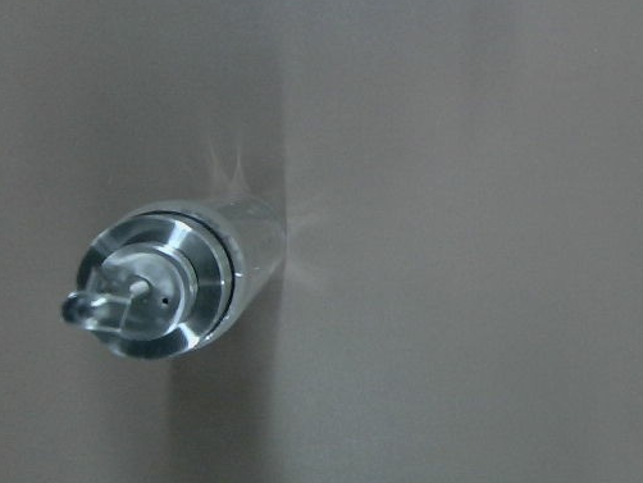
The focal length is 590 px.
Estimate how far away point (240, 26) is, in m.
0.369
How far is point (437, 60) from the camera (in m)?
0.383
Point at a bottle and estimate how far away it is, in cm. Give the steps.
Pixel: (167, 277)
Endpoints: (116, 222), (236, 319)
Span in the image = √((236 − 116)² + (319 − 222)²) = 154 px
Actual span ≈ 5.7 cm
Distance = focal length × actual span / span in the image = 590 × 5.7 / 154 = 21.8 cm
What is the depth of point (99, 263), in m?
0.202
